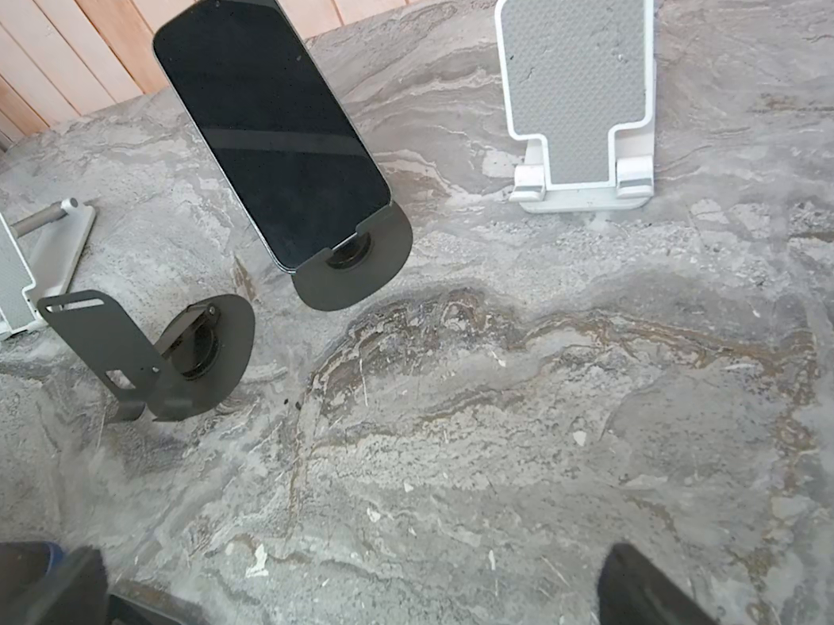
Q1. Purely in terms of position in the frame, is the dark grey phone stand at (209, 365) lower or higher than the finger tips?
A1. The dark grey phone stand at (209, 365) is higher in the frame.

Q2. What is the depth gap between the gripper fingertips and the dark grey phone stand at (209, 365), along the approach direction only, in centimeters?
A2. I'd say 21.3 cm.

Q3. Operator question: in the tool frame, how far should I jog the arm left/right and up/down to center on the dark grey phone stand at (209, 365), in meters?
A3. You'd move 0.084 m left and 0.111 m down.

